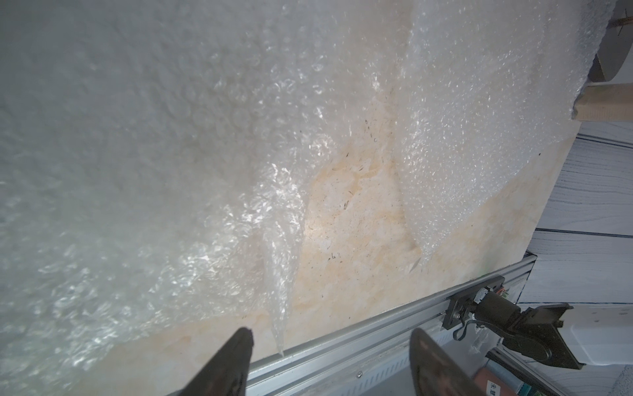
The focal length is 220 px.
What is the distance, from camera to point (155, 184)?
0.126 meters

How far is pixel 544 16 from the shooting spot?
0.273 metres

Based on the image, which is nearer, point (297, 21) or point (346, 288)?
point (297, 21)

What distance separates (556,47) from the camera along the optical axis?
0.312 m

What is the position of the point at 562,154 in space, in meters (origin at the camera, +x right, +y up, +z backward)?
(0.531, 0.096, -0.481)

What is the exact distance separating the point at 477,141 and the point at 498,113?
0.049m

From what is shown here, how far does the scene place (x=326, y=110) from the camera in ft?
0.535

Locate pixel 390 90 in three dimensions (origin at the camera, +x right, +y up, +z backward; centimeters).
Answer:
(6.1, 8.9, -19.0)

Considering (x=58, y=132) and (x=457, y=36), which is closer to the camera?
(x=58, y=132)

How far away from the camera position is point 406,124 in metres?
0.212

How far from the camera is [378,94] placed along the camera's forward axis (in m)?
0.185

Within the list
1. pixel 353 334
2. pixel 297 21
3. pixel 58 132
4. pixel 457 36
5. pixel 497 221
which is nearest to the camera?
pixel 58 132

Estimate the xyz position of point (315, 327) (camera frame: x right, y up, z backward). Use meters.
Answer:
(-0.004, -0.128, -0.242)

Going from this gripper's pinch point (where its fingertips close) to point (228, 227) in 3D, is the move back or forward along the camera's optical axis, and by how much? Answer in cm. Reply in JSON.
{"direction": "forward", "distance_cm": 6.0}

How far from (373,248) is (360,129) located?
126 mm

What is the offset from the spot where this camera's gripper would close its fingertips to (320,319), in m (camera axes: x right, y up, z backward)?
(0.001, -0.071, -0.148)

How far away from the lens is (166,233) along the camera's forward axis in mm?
137

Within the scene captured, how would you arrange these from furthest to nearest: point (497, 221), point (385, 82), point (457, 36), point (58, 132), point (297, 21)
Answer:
1. point (497, 221)
2. point (457, 36)
3. point (385, 82)
4. point (297, 21)
5. point (58, 132)

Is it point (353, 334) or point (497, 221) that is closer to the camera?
point (353, 334)

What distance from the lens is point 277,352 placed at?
0.224 meters

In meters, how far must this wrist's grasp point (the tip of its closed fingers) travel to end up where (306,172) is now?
0.106

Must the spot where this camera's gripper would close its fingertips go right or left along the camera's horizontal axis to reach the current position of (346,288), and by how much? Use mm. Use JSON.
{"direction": "right", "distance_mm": 30}

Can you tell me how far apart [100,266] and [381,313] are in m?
0.305

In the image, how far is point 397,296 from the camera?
31.3 centimetres

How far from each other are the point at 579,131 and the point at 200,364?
2.662 feet

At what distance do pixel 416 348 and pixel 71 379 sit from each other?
0.200 m

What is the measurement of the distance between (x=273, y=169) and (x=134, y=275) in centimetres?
10.4
